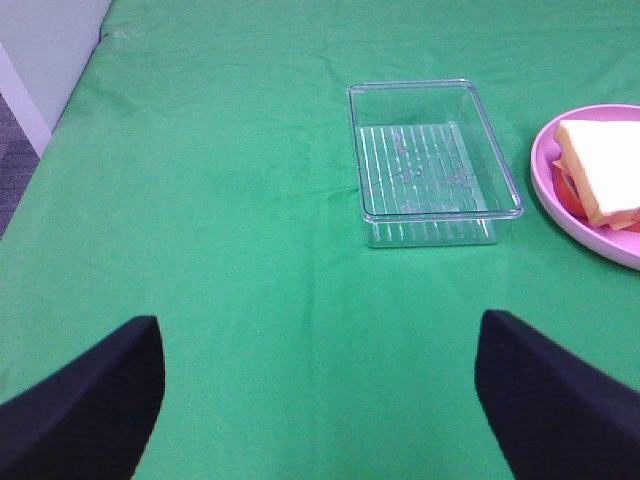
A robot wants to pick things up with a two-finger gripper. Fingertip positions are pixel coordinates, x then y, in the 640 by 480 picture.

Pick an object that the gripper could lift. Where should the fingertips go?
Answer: [[458, 158], [505, 152]]

